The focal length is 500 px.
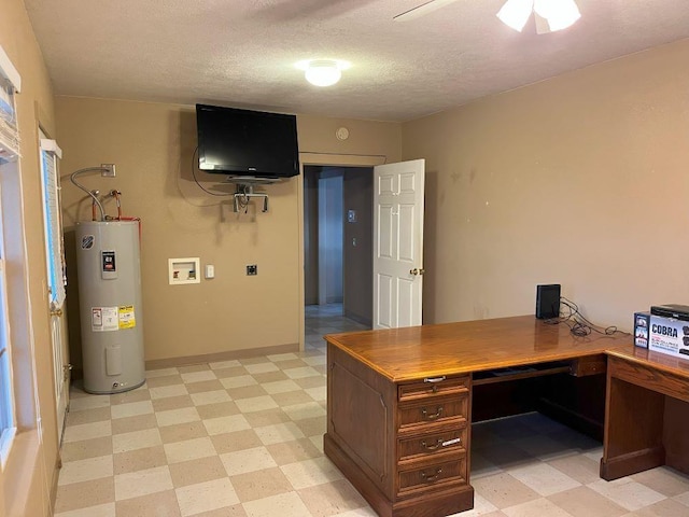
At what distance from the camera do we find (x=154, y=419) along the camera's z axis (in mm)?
3545

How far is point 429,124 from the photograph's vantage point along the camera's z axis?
16.4 ft

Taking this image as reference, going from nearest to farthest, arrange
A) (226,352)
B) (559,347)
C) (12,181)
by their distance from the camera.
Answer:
(12,181) → (559,347) → (226,352)

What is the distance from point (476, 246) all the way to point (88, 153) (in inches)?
136

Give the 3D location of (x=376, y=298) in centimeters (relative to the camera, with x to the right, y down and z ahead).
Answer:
(35, 44, 549)

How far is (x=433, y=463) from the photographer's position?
2.41 meters

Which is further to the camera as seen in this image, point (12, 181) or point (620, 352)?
point (620, 352)

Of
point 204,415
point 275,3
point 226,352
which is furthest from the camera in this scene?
point 226,352

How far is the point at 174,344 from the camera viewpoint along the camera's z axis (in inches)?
185

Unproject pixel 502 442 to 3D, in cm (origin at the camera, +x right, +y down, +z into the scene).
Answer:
(102, 119, 323)

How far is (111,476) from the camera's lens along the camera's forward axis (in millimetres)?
2785

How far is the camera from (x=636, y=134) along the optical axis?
10.0 ft

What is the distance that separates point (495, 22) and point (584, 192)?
1447mm

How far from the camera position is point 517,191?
396 centimetres

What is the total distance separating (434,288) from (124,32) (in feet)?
11.5

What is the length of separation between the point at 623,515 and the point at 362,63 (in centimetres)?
292

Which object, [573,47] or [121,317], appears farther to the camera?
[121,317]

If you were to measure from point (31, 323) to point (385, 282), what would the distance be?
366 centimetres

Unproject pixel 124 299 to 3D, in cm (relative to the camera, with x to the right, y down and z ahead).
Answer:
(-178, 33, 402)

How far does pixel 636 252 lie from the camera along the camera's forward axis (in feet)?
10.1

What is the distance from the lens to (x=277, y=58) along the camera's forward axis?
314 centimetres

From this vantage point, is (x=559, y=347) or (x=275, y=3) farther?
(x=559, y=347)

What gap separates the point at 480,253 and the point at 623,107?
5.41 feet
